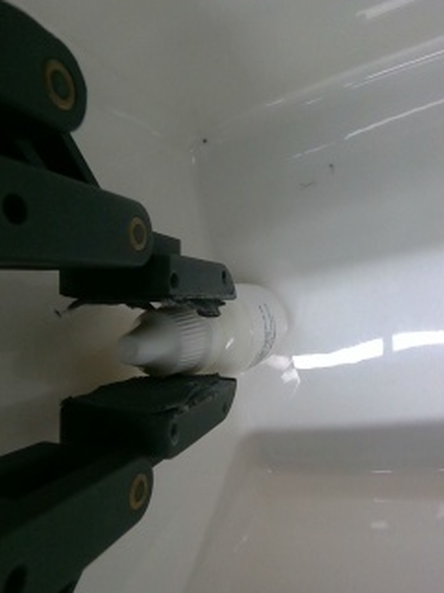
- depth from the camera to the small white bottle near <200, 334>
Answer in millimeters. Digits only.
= 101
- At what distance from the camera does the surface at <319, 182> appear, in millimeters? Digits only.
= 155
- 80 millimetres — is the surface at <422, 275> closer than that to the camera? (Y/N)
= N
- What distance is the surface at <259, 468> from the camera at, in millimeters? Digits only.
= 172
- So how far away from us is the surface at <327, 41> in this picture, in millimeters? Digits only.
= 145
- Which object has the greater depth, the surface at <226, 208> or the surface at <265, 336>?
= surface at <226, 208>
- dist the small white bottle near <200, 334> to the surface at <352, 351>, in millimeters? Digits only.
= 82
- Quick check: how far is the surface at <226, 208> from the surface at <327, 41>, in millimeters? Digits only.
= 69
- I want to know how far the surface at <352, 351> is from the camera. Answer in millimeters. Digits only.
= 158
